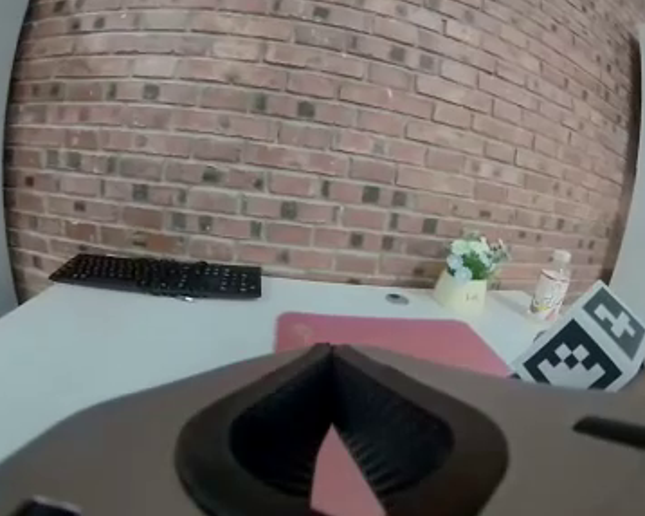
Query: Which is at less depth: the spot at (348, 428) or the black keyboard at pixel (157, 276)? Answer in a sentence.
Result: In this photo, of the spot at (348, 428) and the black keyboard at pixel (157, 276), the one closer to the camera is the spot at (348, 428).
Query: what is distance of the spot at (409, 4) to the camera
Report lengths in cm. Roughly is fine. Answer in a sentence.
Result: The scene depth at the spot at (409, 4) is 47 centimetres.
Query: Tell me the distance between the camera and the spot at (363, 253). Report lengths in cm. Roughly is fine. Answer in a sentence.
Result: By my estimate, the spot at (363, 253) is 69 centimetres from the camera.
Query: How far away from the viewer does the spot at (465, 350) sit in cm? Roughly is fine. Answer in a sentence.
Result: The range from the camera to the spot at (465, 350) is 46 centimetres.
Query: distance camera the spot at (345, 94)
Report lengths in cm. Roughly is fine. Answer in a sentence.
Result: Looking through the camera, the spot at (345, 94) is about 54 centimetres away.
